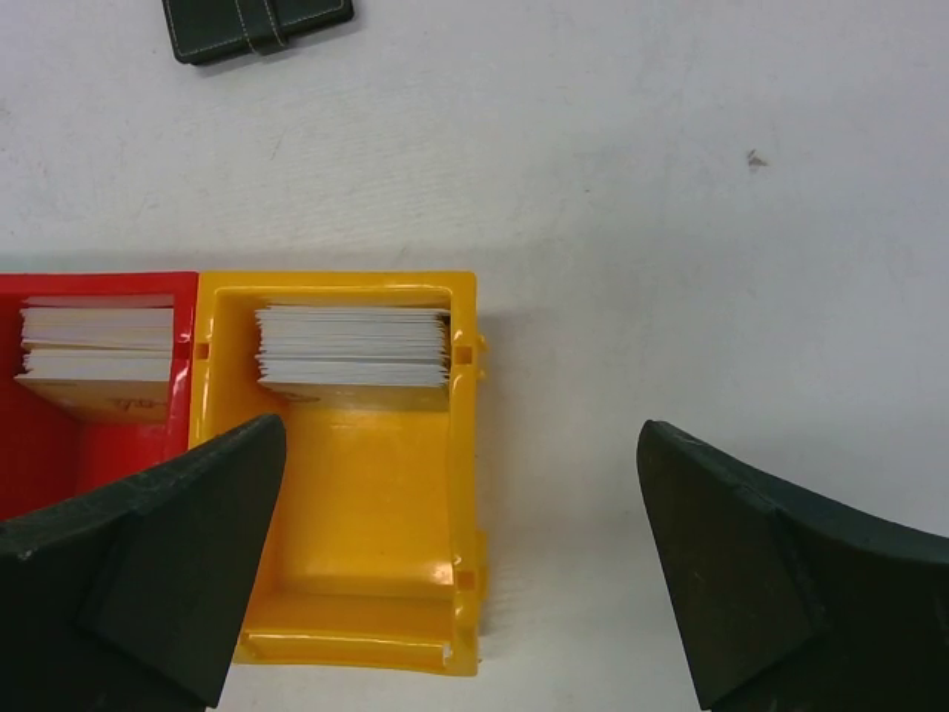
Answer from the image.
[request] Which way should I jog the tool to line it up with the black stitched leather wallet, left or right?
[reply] Left
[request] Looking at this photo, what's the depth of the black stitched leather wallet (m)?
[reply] ~0.328 m
